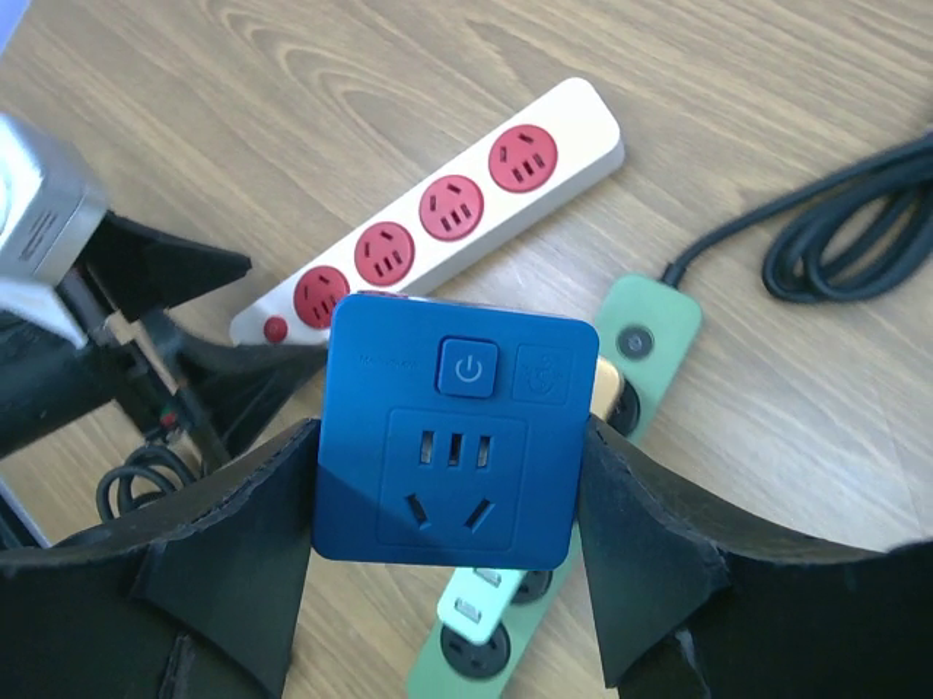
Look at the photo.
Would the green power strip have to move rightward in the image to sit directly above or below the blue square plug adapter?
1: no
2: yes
1: no
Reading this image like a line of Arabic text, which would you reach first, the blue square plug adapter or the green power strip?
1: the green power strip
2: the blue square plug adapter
1: the green power strip
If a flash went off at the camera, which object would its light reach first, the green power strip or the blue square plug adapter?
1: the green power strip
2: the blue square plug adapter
2: the blue square plug adapter
